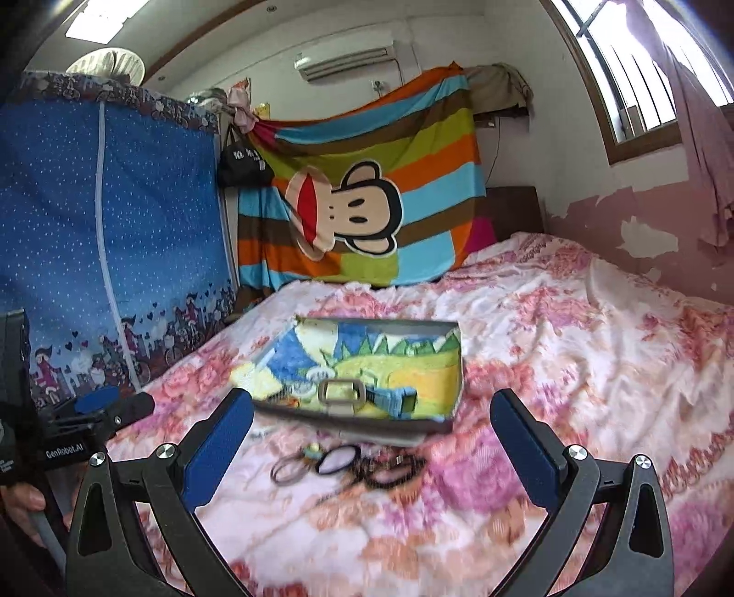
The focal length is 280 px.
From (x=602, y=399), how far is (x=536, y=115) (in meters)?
1.92

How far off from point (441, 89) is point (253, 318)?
1.83 metres

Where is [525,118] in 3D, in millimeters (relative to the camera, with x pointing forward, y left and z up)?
(1439, -1120, 1373)

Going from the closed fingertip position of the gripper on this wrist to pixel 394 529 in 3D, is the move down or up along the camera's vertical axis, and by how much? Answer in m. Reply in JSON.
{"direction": "down", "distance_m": 0.151}

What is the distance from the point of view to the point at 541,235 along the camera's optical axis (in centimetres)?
126.9

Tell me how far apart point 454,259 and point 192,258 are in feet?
3.98

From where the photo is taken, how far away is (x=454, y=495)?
0.21 metres

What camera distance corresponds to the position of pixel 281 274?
1435 mm

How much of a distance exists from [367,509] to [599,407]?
0.29 metres

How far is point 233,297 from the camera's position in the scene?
4.698 feet

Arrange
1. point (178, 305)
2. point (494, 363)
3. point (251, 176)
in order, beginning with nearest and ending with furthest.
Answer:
point (494, 363) < point (178, 305) < point (251, 176)

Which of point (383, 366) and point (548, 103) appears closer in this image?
point (383, 366)

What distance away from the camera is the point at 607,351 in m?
0.36

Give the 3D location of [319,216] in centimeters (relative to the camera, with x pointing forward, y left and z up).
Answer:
(153.9, 28.5, 53.5)

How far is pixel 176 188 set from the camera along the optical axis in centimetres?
96.6

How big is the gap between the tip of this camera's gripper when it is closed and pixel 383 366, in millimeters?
342

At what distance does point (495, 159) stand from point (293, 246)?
56.40 inches

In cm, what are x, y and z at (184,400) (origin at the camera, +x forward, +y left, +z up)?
(41.2, 33.4, -16.3)

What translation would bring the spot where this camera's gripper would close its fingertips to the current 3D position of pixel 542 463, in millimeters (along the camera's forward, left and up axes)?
(-67, -50, -9)

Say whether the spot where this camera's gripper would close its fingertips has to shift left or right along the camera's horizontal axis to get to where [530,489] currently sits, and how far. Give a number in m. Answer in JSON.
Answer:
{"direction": "right", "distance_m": 0.050}

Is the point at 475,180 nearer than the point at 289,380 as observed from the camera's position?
No

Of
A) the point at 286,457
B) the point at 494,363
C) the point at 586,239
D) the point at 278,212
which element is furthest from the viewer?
the point at 278,212

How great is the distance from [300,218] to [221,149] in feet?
2.19

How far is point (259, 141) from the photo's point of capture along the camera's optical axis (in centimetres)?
145.2

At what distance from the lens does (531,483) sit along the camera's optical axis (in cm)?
6.6

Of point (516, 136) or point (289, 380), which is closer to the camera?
point (289, 380)

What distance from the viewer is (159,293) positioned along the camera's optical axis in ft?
2.89
